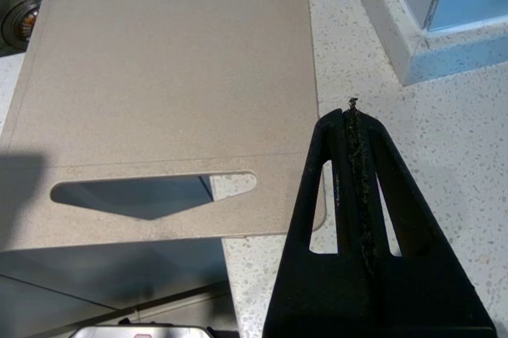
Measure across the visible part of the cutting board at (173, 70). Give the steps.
Real size ≈ 24.1 cm
Edges: (18, 80), (313, 62)
Apparent size = √((313 - 18)² + (80 - 62)²) = 296 px
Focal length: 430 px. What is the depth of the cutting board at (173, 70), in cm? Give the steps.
Depth = focal length × real size / apparent size = 430 × 24.1 / 296 = 35.0 cm
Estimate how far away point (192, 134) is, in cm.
32.2
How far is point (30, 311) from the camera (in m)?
0.78
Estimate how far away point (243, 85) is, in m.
0.34
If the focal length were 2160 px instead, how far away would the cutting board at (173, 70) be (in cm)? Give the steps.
Depth = focal length × real size / apparent size = 2160 × 24.1 / 296 = 175.9 cm
